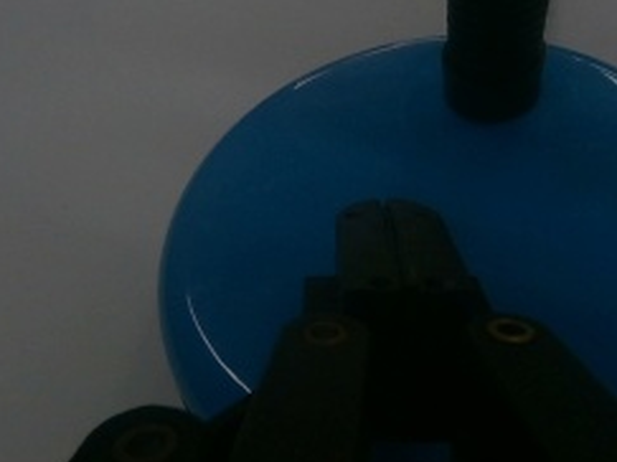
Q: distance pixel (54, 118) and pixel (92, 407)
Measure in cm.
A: 12.5 cm
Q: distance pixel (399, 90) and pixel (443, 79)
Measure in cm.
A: 1.3 cm
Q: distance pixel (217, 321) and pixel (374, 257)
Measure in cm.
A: 4.5 cm
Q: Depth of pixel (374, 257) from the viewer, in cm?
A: 9.1 cm
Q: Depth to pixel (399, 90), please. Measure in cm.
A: 15.1 cm
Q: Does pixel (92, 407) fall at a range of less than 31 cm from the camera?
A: yes
